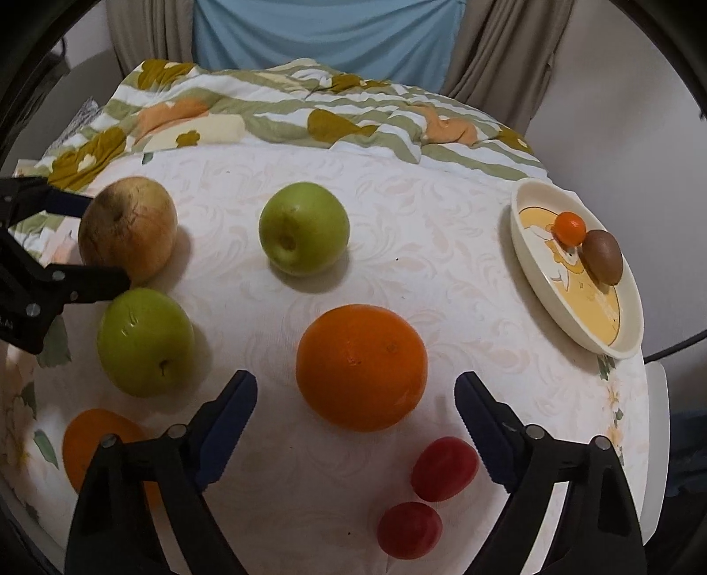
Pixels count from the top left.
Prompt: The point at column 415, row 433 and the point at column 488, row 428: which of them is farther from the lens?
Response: The point at column 415, row 433.

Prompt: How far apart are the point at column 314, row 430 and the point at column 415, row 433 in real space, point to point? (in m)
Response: 0.052 m.

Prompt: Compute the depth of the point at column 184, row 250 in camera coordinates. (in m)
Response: 0.161 m.

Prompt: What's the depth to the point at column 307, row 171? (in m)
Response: 0.213 m.

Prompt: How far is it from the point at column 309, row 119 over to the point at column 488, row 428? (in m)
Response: 0.672 m.

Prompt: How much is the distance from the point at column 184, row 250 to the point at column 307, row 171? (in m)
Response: 0.121 m.

